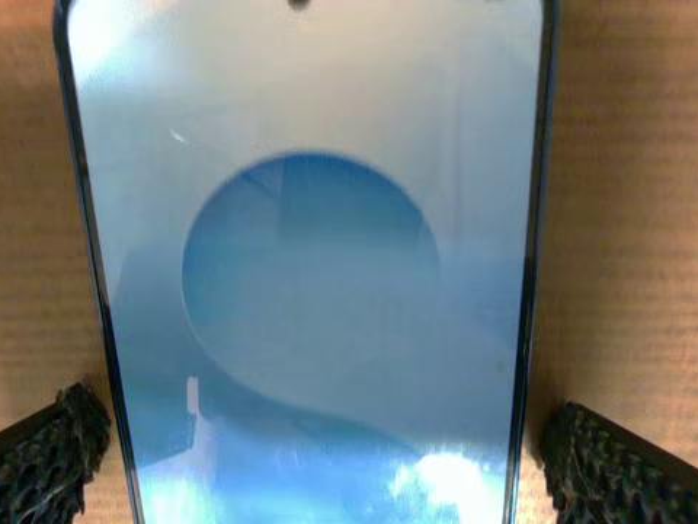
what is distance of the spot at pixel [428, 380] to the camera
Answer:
3.6 inches
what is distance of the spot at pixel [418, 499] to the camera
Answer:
3.9 inches
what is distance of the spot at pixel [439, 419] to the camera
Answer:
3.7 inches
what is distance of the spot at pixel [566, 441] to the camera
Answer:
3.7 inches
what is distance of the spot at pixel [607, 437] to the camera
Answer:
3.2 inches
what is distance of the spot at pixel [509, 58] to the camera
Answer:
3.1 inches
